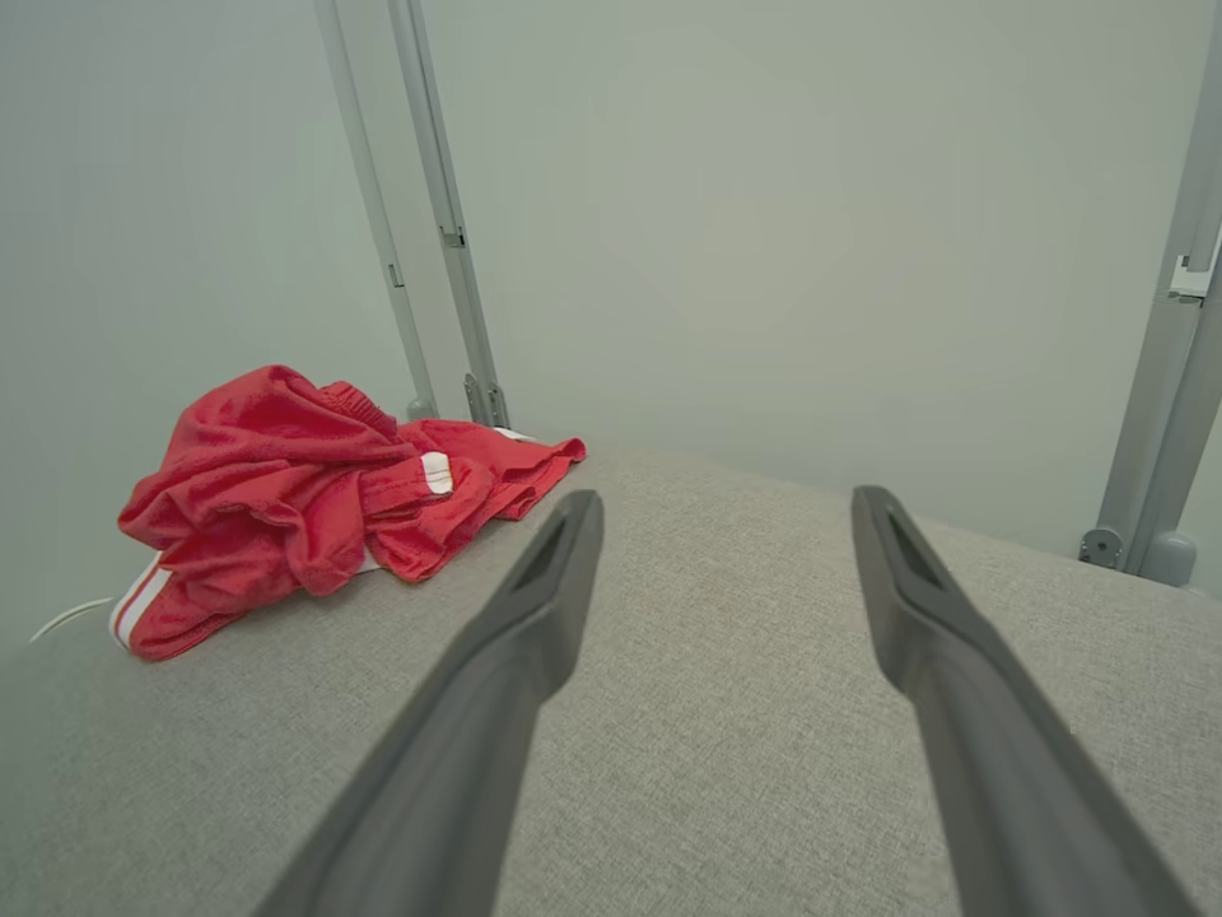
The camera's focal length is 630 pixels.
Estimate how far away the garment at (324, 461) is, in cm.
39.2
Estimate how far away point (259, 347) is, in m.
0.836
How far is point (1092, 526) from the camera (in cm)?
62.7
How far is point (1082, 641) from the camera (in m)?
0.307
